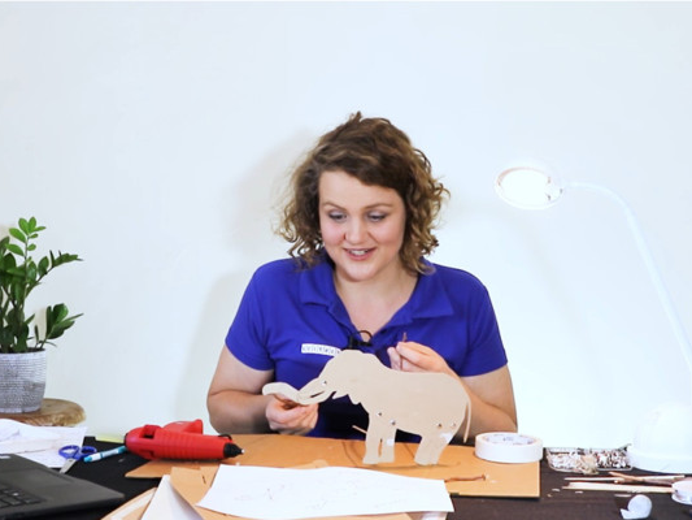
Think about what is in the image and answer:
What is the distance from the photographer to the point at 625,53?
2712mm

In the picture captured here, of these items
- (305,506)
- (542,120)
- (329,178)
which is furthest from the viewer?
(542,120)

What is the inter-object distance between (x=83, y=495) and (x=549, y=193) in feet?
2.94

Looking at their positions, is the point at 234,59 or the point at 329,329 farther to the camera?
the point at 234,59

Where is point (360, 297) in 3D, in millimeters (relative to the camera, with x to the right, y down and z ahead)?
(30, 78, 2105)

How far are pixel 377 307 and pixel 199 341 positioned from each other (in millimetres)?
1001

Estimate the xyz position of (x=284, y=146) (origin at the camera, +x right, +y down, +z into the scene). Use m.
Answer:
(-0.18, -0.33, 2.87)

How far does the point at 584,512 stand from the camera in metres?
1.37

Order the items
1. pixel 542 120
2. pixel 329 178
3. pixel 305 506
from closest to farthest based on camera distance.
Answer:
pixel 305 506
pixel 329 178
pixel 542 120

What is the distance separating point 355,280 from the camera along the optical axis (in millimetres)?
2055

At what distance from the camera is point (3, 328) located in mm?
2593

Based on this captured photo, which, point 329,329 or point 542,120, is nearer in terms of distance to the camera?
point 329,329

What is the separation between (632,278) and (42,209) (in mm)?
1723

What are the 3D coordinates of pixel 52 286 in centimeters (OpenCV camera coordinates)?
(-87, 8, 297)

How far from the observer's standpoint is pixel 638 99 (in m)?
2.72

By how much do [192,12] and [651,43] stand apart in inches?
50.7

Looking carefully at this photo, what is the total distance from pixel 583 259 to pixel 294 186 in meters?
1.00

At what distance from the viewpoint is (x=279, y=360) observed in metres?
2.10

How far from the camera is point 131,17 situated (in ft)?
9.49

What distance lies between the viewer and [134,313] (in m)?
2.96

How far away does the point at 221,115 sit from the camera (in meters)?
2.88

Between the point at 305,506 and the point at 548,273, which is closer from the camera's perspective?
the point at 305,506

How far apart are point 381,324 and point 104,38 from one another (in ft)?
4.55
